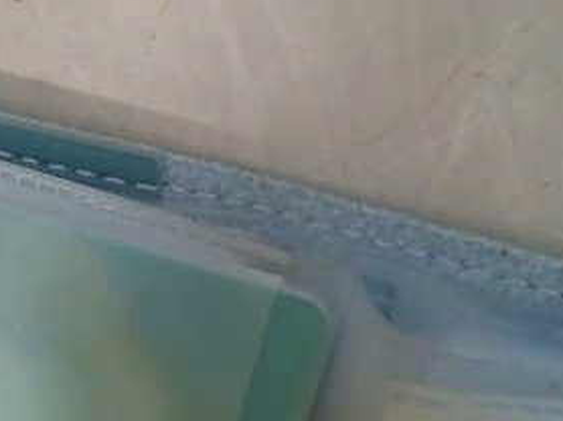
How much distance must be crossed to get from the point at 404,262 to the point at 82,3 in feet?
0.130

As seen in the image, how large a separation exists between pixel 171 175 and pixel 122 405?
24mm

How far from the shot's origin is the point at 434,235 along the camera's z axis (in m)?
0.077

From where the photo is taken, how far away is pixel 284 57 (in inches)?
2.96

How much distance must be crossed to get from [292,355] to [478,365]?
0.056 feet

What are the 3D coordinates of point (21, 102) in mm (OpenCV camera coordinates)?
(-27, -11, 81)

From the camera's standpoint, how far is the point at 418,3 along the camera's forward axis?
72 mm

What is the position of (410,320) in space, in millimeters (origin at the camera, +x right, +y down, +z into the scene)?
(12, 11, 77)

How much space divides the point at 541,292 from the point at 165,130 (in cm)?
3.9

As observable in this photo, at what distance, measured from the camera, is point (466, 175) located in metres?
0.075

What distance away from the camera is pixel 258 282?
74 mm

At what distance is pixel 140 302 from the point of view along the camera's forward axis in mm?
76

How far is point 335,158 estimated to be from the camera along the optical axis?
7.7 centimetres

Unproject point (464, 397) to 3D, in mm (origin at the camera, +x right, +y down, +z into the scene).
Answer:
(17, 18, 77)

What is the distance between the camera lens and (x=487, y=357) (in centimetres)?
7.6

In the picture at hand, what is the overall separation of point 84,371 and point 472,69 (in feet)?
0.154

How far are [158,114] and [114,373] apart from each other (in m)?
0.026

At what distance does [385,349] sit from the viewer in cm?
7.7
